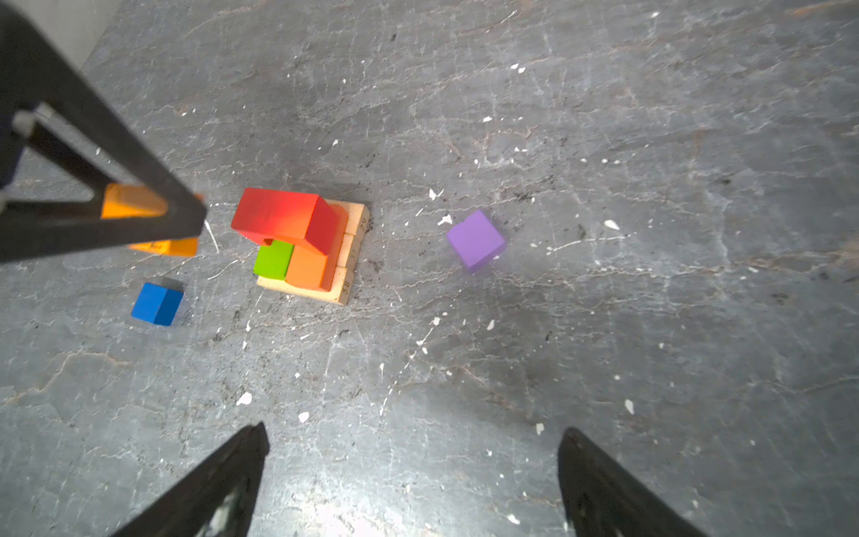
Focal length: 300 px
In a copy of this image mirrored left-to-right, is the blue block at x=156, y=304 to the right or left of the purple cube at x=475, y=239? right
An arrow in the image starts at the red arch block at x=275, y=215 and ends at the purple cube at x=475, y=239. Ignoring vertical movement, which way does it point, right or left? right
